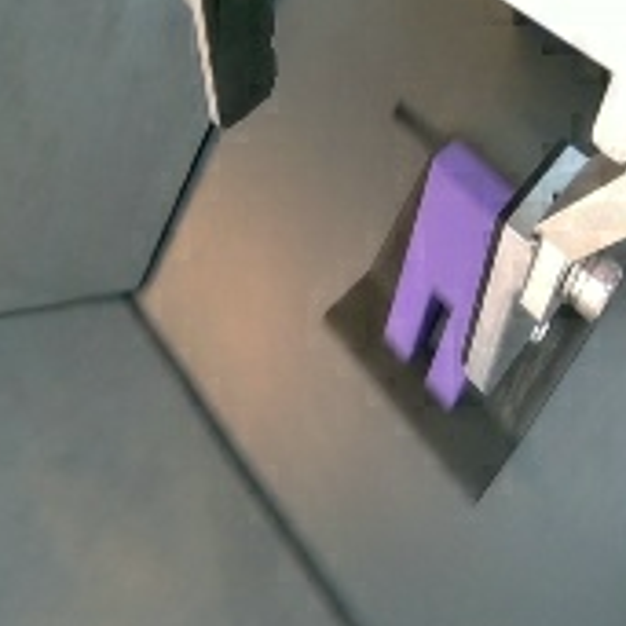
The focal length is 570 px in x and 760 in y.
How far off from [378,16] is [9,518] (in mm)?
359

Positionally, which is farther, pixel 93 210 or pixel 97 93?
pixel 93 210

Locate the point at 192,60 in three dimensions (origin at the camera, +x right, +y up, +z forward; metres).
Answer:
(-0.086, 0.136, 0.411)

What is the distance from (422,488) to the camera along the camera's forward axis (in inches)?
14.02

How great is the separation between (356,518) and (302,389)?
0.246 ft

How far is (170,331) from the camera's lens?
46.1 cm

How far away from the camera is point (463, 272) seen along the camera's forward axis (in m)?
0.278

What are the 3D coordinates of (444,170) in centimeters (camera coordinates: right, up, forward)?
(6.1, 5.0, 26.4)

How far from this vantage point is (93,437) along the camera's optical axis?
16.79 inches

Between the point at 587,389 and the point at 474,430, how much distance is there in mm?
63

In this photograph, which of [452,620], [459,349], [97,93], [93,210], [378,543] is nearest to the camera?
[459,349]

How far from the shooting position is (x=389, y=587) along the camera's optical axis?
36.8cm

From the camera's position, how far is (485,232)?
25.8 cm

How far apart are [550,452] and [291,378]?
17.4 centimetres

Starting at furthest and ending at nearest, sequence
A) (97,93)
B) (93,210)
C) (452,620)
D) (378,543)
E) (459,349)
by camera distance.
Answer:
(93,210) > (97,93) > (378,543) > (452,620) > (459,349)

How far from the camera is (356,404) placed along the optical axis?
37.9cm

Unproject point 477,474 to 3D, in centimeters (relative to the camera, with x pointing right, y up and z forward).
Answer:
(9.0, -6.6, 30.8)

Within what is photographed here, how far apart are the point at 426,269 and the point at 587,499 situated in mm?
133

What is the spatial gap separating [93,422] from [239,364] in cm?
11.6

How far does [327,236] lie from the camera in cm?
38.8

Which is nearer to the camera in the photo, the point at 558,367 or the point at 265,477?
the point at 558,367

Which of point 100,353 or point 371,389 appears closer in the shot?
point 371,389

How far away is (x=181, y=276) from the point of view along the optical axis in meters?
0.455
